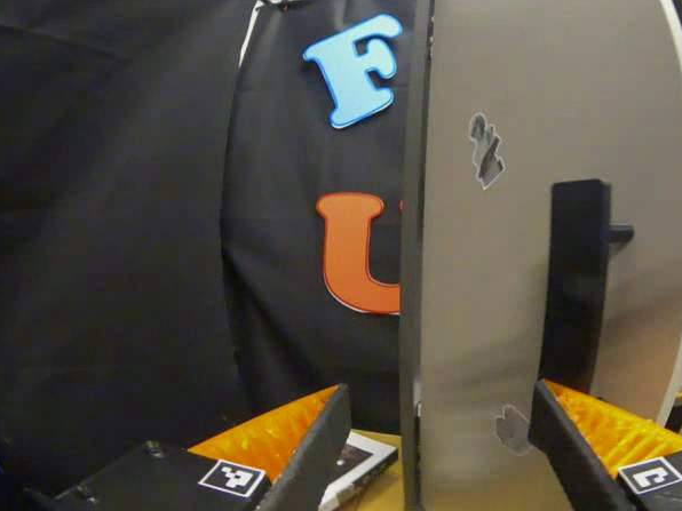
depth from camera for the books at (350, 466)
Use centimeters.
I'd estimate 60.5 cm.

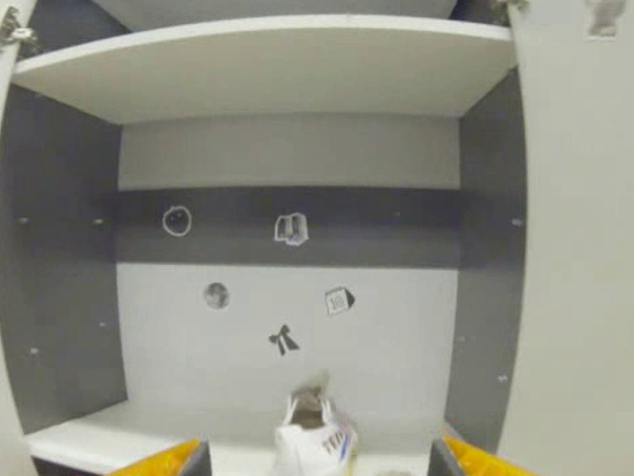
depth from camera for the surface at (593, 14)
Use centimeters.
I'd estimate 18.8 cm.

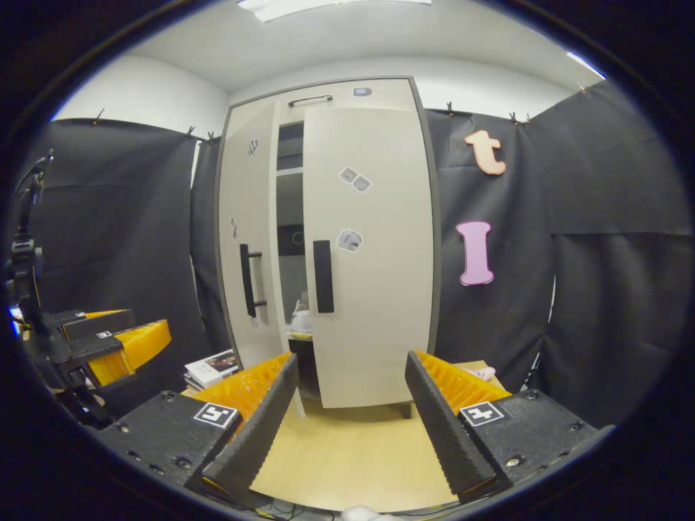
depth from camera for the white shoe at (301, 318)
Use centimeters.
I'd estimate 53.3 cm.

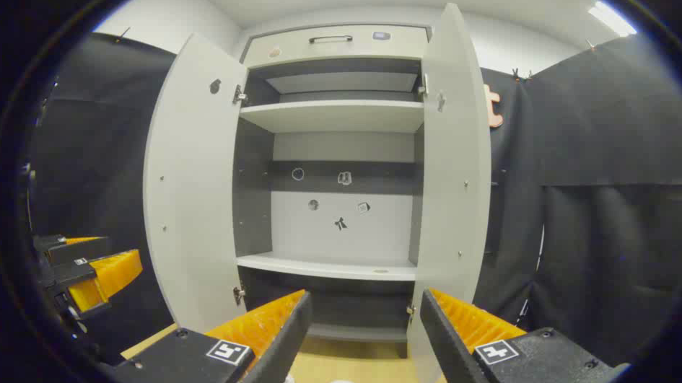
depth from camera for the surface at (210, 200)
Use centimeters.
I'd estimate 46.7 cm.

